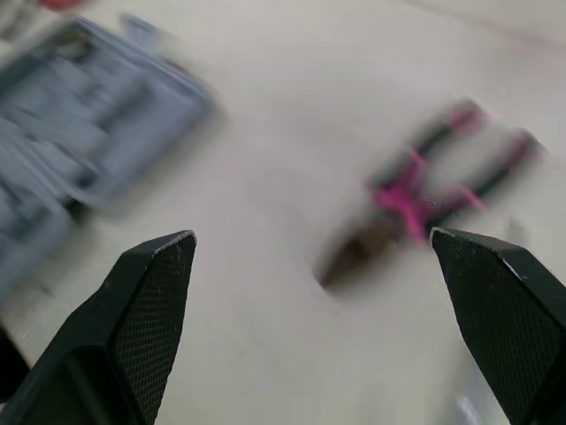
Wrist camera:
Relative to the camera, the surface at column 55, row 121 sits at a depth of 28 centimetres.
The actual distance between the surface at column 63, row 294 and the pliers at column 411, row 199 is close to 22 centimetres.
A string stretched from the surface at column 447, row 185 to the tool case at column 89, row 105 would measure 28 centimetres.
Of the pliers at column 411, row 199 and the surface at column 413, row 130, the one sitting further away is the surface at column 413, row 130.
